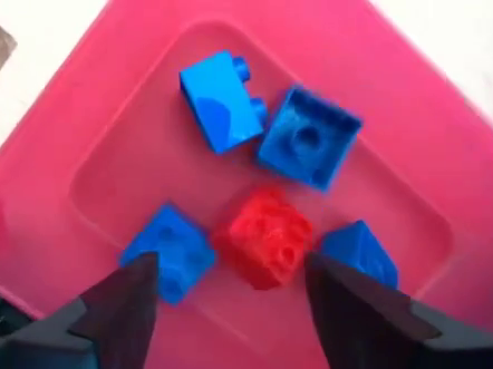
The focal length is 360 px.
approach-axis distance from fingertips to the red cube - 35 millimeters
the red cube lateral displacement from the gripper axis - Right: 18 millimeters
